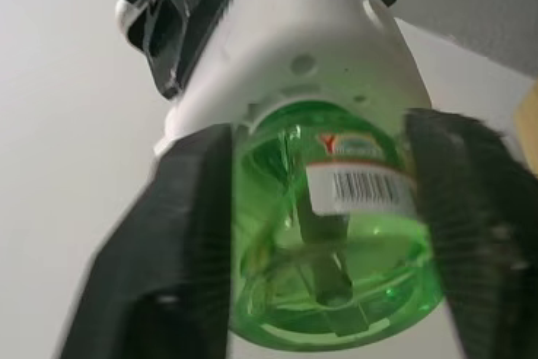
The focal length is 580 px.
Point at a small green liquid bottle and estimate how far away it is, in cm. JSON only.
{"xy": [333, 272], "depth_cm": 10.7}
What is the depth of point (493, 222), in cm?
7.1
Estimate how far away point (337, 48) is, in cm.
11.5
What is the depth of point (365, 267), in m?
0.11
